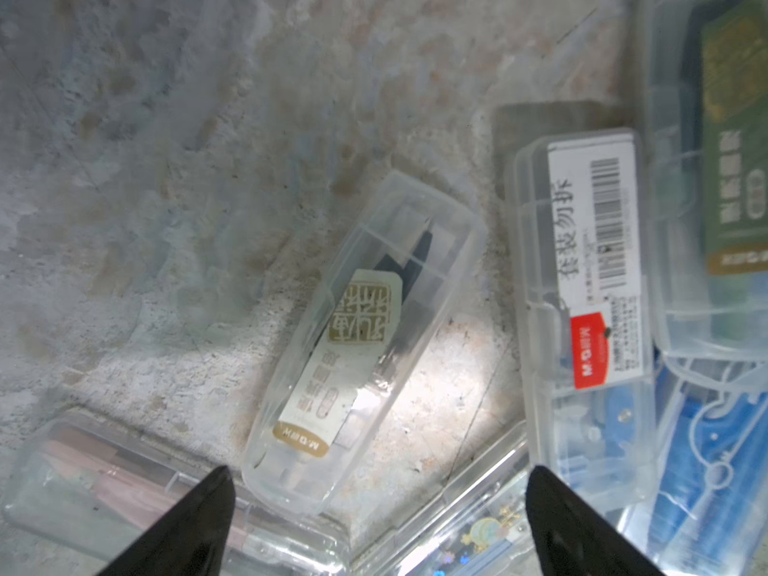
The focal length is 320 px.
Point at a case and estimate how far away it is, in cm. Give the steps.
Pixel: (412, 246)
Edge pixels: (264, 502), (444, 194)
Span in the image = sqrt((444 - 264)**2 + (502 - 194)**2) = 357 px
Real span ~ 14.9 cm
Distance from the camera = focal length * real span / span in the image = 320 * 14.9 / 357 = 13.4 cm
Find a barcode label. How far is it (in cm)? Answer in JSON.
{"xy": [604, 169], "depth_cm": 10.5}
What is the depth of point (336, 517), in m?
0.154
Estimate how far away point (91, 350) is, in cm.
12.9
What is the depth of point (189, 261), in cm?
12.3
